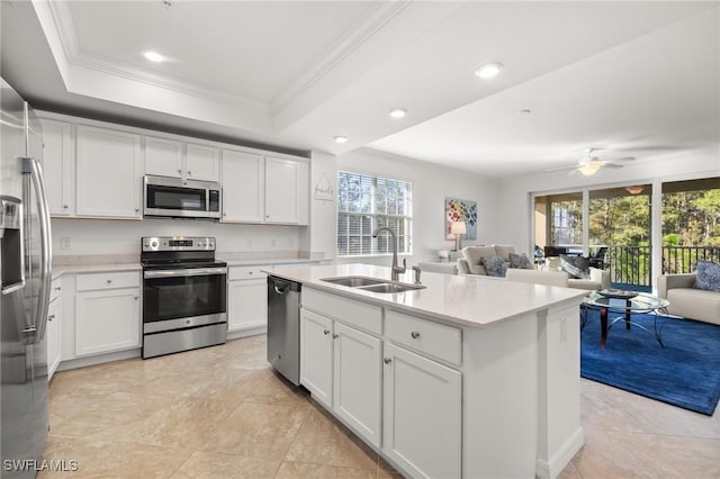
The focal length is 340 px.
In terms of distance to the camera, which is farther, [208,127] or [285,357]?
[208,127]

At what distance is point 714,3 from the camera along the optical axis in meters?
1.59

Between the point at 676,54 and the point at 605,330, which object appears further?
the point at 605,330

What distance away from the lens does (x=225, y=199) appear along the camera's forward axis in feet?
12.7

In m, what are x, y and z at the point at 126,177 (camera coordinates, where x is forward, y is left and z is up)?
(3.28, 2.26, 0.60)

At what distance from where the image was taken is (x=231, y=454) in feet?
5.95

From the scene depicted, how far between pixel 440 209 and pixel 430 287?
4891mm

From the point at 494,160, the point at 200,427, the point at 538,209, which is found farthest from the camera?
the point at 538,209

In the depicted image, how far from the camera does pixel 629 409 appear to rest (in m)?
2.27

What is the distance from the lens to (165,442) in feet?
6.28

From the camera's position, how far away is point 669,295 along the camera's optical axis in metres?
4.64

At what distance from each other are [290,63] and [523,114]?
8.78 ft

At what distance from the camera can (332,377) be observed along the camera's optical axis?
2.04m

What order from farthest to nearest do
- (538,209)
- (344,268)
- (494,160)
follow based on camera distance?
(538,209) → (494,160) → (344,268)

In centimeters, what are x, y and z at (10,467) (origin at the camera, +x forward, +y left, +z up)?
(123, 127, -83)

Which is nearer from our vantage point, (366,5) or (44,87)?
(366,5)

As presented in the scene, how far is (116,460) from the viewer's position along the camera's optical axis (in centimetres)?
176

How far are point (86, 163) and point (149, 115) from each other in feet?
2.32

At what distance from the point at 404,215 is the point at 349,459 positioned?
4763 millimetres

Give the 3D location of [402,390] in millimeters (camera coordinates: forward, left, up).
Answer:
(1532, -191, -684)

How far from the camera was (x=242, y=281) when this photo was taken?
3781 millimetres

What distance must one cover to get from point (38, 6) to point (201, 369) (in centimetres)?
267

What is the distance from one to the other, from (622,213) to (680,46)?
4.75 m
